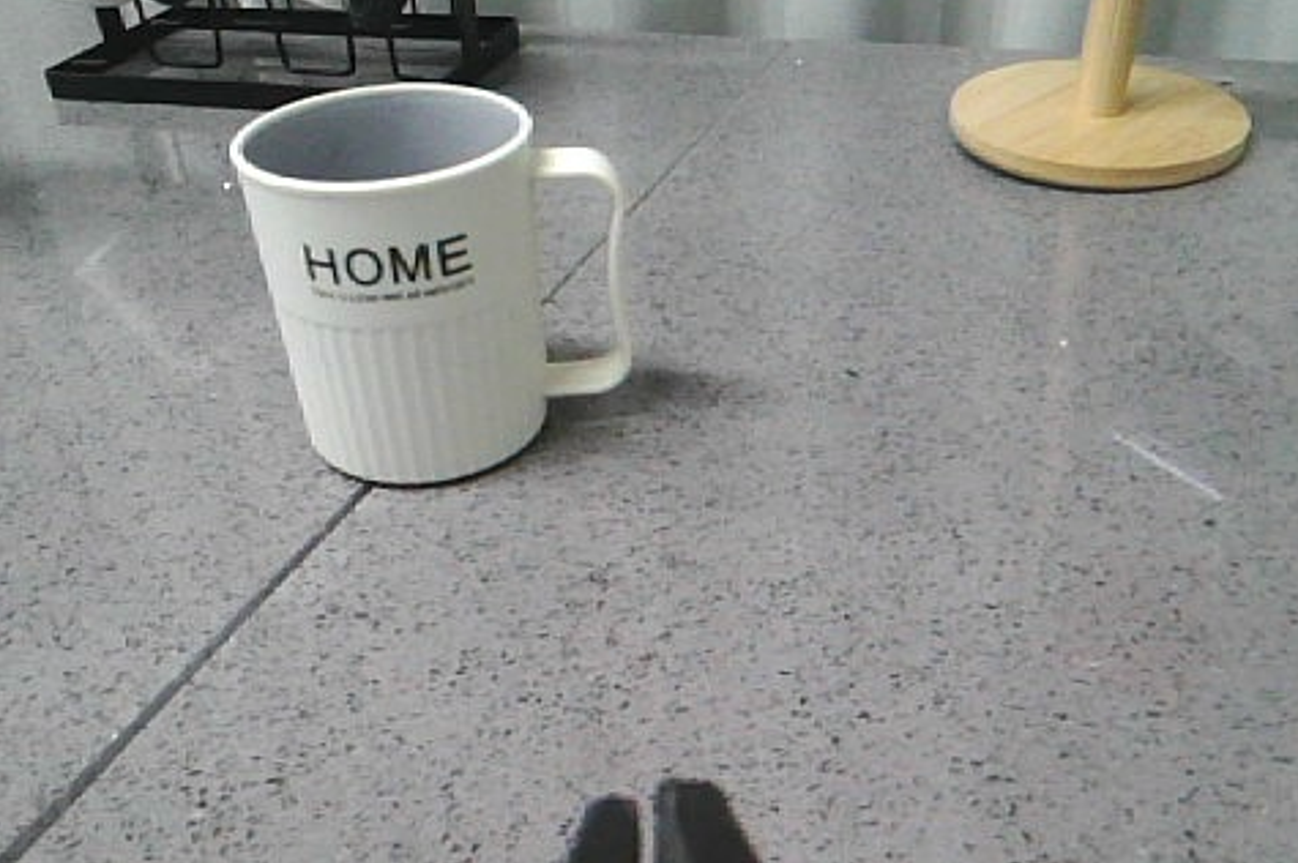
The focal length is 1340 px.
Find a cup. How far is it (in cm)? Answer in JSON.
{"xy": [389, 192], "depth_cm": 34.5}
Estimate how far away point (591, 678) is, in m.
0.332
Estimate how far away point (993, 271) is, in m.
0.503
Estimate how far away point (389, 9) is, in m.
0.628
